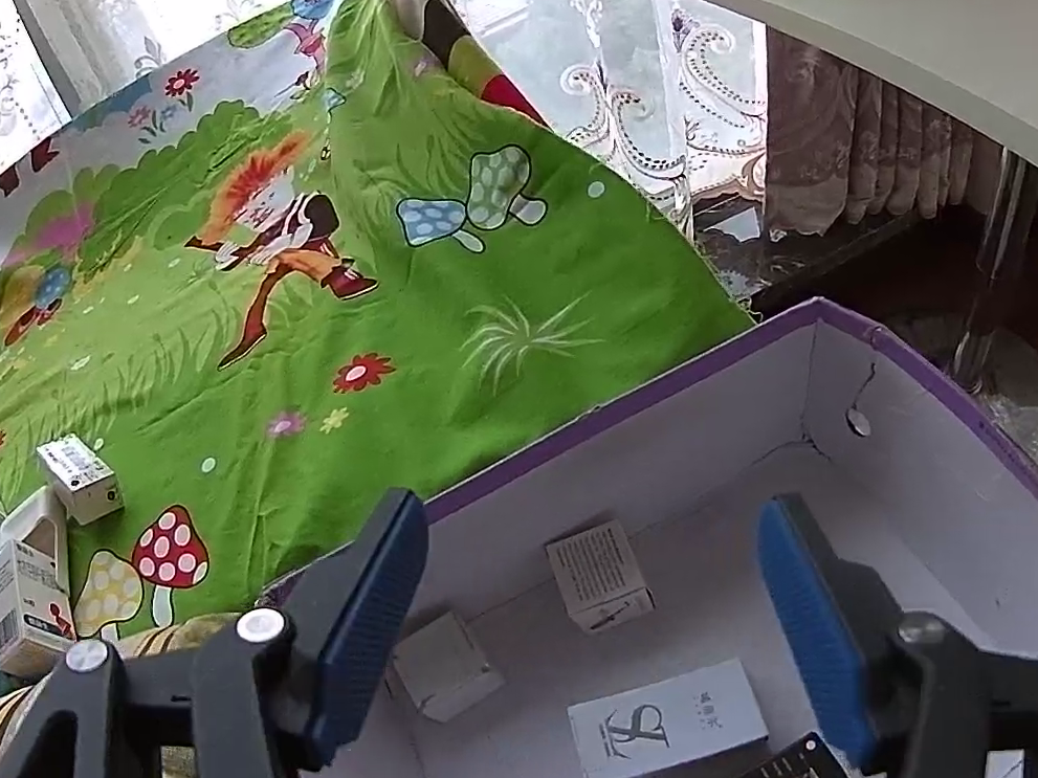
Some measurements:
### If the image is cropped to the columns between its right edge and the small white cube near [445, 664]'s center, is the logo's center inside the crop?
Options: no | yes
yes

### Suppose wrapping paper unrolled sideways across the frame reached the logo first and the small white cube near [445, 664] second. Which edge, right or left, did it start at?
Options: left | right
right

